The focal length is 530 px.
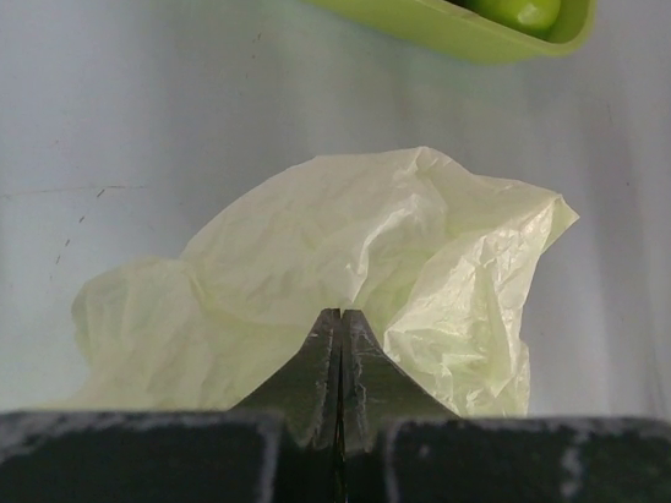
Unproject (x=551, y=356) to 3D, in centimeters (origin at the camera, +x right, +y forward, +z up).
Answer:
(19.3, 46.2, -9.4)

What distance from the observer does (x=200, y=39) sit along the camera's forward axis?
1.173 ft

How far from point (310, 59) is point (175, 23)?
9.7 cm

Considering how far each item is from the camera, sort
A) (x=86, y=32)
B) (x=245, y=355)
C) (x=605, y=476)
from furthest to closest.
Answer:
(x=86, y=32) → (x=245, y=355) → (x=605, y=476)

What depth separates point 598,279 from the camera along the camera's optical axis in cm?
50.1

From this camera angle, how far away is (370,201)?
16.7 cm

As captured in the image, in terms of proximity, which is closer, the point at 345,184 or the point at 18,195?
the point at 345,184

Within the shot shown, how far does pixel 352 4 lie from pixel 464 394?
1.013 ft

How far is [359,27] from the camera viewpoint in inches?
16.33

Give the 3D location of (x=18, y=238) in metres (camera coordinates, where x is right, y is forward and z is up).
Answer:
(-0.177, 0.298, 0.007)

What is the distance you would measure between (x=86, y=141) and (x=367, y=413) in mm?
299

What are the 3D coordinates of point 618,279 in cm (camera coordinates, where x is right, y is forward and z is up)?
(28.3, 51.5, -2.8)

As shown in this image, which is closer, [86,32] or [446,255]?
[446,255]

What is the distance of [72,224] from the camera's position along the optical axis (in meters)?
0.31

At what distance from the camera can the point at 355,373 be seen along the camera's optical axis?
9.7 centimetres

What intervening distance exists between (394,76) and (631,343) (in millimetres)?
348

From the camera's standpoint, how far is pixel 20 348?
0.29 m

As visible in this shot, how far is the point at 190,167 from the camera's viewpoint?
13.55 inches

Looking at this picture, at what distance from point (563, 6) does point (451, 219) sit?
37.6 centimetres

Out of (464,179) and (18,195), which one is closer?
(464,179)

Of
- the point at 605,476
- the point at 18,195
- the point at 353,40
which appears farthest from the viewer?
the point at 353,40

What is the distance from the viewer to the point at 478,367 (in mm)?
160

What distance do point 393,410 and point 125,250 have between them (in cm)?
27.8
